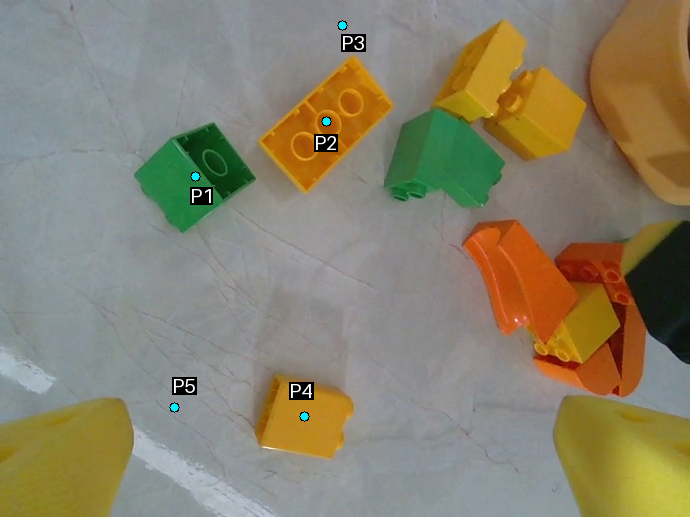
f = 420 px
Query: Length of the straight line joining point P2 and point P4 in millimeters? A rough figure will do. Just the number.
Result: 139
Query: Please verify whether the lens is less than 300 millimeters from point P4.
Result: yes
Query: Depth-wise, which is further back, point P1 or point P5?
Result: point P5
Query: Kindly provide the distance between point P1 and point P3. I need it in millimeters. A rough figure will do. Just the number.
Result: 118
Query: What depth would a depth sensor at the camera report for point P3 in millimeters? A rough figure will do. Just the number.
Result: 219
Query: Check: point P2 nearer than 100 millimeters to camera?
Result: no
